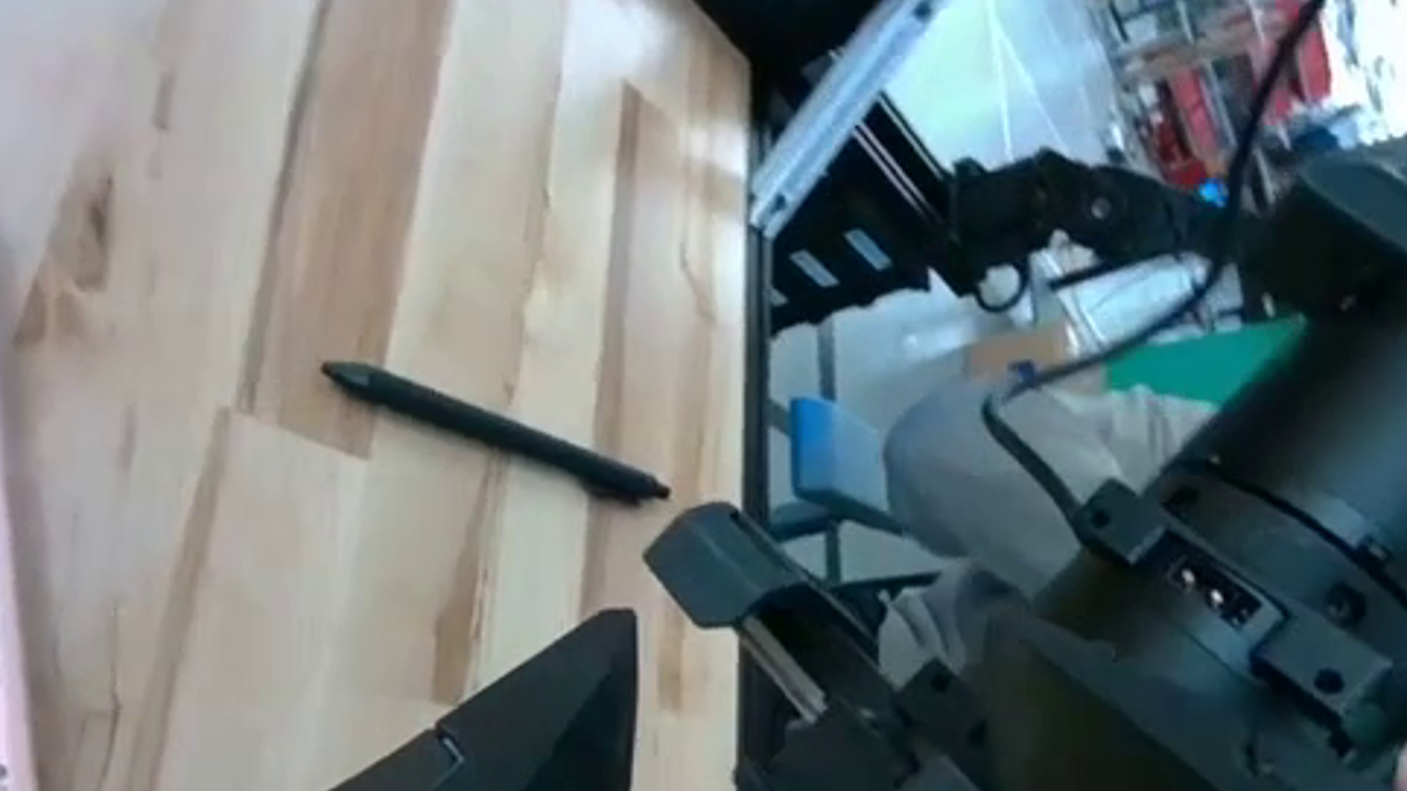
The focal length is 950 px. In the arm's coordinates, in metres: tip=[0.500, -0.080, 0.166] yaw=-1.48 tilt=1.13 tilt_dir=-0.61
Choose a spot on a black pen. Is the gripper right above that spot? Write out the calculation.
Black pen: at (617, 483)
Spot straight below the gripper: (135, 774)
Gap right in the picture ≈ 0.136 m
Gap up in the picture ≈ 0.118 m
Picture right, in the arm's axes = (cos(yaw), sin(yaw)) = (cos(-1.48), sin(-1.48)) = (0.091, -0.996)
Picture up, in the arm's axes = (-sin(yaw), cos(yaw)) = (0.996, 0.091)
Move = gap right × picture right + gap up × picture up = 0.136 × (0.091, -0.996) + 0.118 × (0.996, 0.091) = (0.130, -0.125) m
New position = tip + move = (0.500, -0.080) + (0.130, -0.125) = (0.630, -0.205) m
Length of the move = √(0.130² + (-0.125)²) = 0.180 m
Lined up (within 0.02 m)? 0.180 ≥ 0.02, so no
